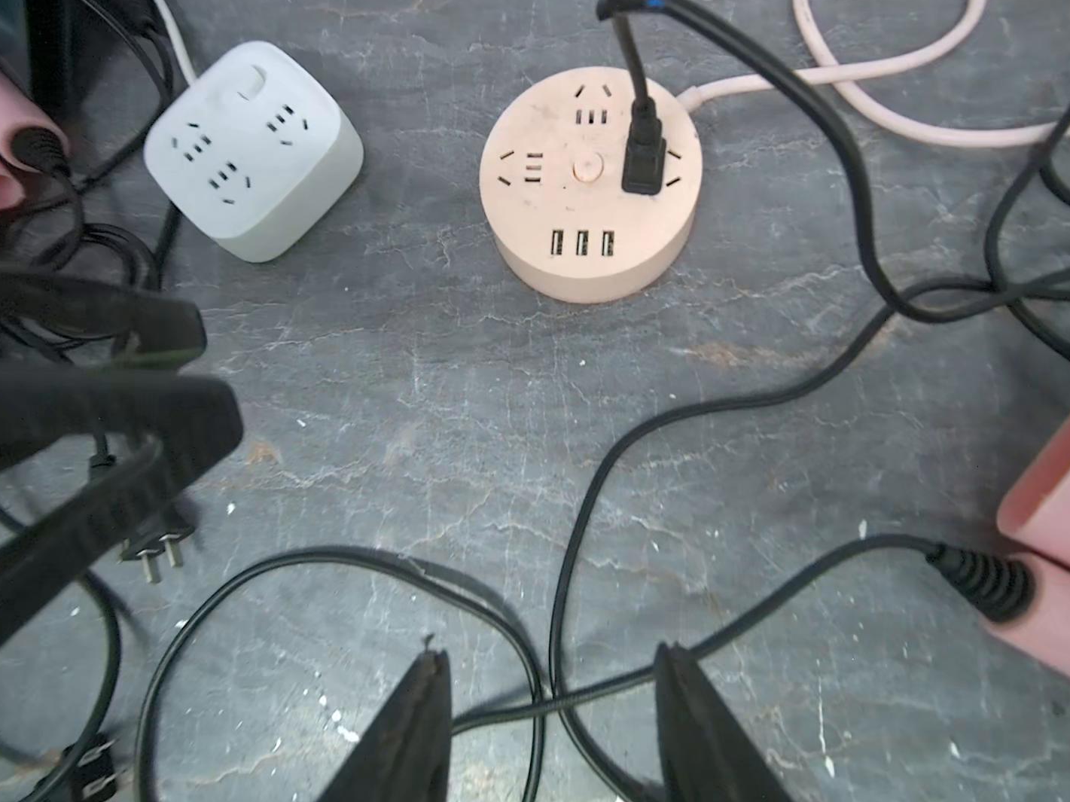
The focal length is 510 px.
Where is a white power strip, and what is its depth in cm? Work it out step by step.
Location: (251, 151)
Endpoints: (188, 218), (321, 85)
Apparent size = sqrt((321 - 188)^2 + (218 - 85)^2) = 188 px
Real size: about 9.7 cm
Distance = focal length * real size / apparent size = 510 * 9.7 / 188 = 26.3 cm
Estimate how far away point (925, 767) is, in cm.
20.1
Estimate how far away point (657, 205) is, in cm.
23.6
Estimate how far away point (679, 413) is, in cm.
23.8
